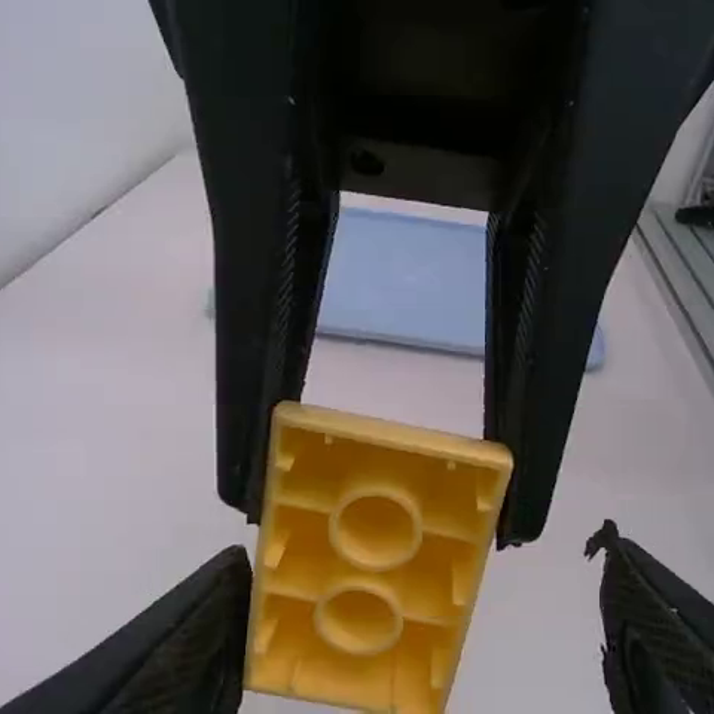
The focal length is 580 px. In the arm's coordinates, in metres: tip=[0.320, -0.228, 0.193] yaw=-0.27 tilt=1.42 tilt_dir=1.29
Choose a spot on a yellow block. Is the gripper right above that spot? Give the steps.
Yellow block: pixel (381, 509)
Spot straight below the gripper: (429, 573)
Error right in the image ~ -0.008 m
Error up in the image ~ -0.004 m
Image right, in the arm's axes = (cos(yaw), sin(yaw)) = (cos(-0.27), sin(-0.27)) = (0.964, -0.267)
Image up, in the arm's axes = (-sin(yaw), cos(yaw)) = (0.267, 0.964)
Move = error right * image right + error up * image up = -0.008 * (0.964, -0.267) + (-0.004) * (0.267, 0.964) = (-0.009, -0.002) m
Target = tip + move = (0.320, -0.228) + (-0.009, -0.002) = (0.311, -0.230) m
Length of the move = sqrt((-0.009)**2 + (-0.002)**2) = 0.009 m
Lined up (within 0.02 m)? 0.009 < 0.02, so yes
